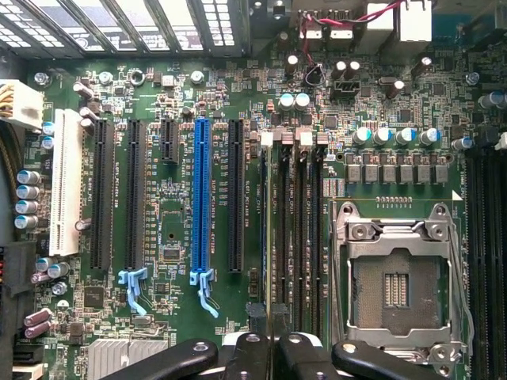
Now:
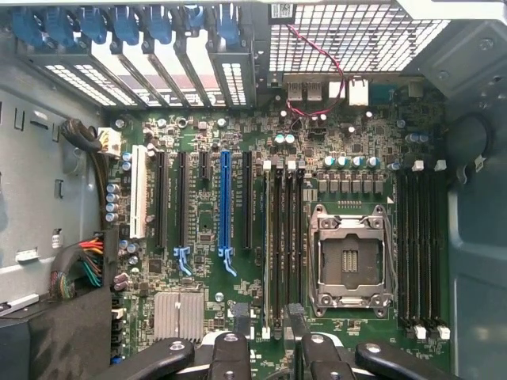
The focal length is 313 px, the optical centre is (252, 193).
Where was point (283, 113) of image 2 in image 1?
[292, 60]
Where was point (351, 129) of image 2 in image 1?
[398, 84]
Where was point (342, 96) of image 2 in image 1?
[389, 28]
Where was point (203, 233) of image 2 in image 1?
[167, 247]
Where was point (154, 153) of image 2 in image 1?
[90, 122]
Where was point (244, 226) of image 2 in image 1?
[231, 235]
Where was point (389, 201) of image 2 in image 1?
[455, 197]
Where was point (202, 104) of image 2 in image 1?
[167, 48]
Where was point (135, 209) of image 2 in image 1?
[59, 209]
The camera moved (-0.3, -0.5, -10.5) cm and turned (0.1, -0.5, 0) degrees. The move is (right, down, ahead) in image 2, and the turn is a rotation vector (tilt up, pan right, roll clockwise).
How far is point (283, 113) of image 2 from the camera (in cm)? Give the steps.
Match in image 1: (292, 60)
Lens distortion: small
Without the rotation = (292, 60) rotated by (-0.1, 0.5, 0) degrees = (295, 60)
Parallax in y = 60 − 113 = -53 px
Pixels from centre = 60 − 193 = -133 px
Depth = (focal length × move down − pixels from centre × move ahead) / parallax = (313 × (-0.5) − (-133) × (-10.5)) / (-53) = (-156.5 − 1396.5) / (-53) = -1553 / (-53) = 29.3 cm
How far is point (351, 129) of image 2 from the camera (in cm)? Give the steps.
Match in image 1: (398, 84)
Lens distortion: small
Without the rotation = (398, 84) rotated by (-0.1, 0.5, 0) degrees = (401, 84)
Parallax in x = 401 − 351 = 50 px
Pixels from centre = 401 − 252 = 149 px
Depth = (focal length × move right − pixels from centre × move ahead) / parallax = (313 × (-0.3) − 149 × (-10.5)) / 50 = (-93.9 − (-1564.5)) / 50 = 1470.6 / 50 = 29.4 cm
